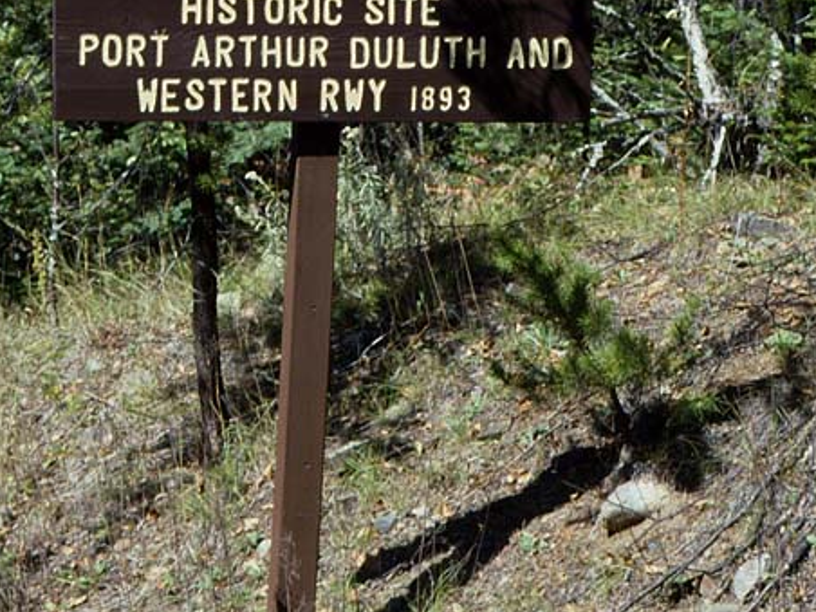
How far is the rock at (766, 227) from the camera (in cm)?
683.6
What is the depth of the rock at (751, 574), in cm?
478.5
